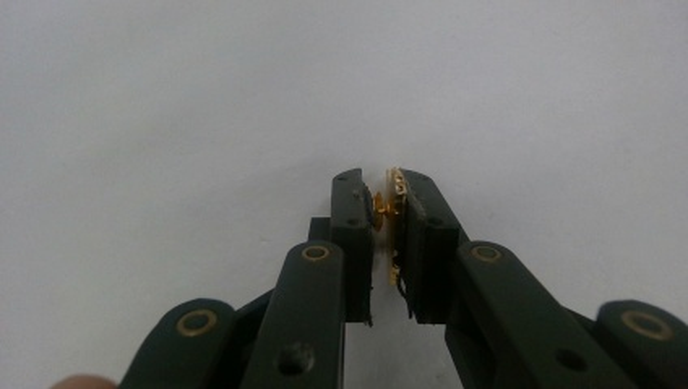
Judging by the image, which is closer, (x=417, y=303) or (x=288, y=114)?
(x=417, y=303)

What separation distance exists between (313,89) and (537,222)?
85 mm

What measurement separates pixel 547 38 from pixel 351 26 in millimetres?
65

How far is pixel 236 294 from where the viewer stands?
0.377 ft

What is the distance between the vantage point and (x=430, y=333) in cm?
11.2

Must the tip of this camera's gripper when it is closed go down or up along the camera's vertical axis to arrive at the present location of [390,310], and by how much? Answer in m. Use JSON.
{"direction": "down", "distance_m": 0.035}

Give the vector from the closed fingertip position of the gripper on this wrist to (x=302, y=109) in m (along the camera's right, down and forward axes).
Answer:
(-0.024, -0.030, 0.006)

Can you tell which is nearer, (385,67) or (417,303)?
(417,303)

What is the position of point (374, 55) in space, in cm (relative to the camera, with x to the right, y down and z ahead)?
(1.0, -4.6, 11.7)

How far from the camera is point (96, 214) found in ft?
0.39

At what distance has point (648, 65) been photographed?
11.5 centimetres

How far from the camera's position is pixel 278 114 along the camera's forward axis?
0.12 metres

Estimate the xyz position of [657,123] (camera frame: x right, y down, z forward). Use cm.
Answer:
(10.2, -2.3, 11.4)

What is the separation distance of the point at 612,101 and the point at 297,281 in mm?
118

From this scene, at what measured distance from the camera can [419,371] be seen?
4.40 inches

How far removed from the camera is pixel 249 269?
11.5 centimetres

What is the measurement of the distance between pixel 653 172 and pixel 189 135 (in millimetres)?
153

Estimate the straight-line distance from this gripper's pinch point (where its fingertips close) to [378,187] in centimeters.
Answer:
1.1

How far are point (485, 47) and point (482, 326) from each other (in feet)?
0.30

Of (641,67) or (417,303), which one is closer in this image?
(417,303)

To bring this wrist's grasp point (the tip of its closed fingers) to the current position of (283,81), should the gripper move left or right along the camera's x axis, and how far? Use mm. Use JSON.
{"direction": "left", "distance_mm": 30}

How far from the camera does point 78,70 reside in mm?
121

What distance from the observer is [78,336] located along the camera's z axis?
116 millimetres

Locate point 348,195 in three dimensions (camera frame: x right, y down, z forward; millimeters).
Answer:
(1, 0, 91)

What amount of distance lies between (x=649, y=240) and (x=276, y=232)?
120mm
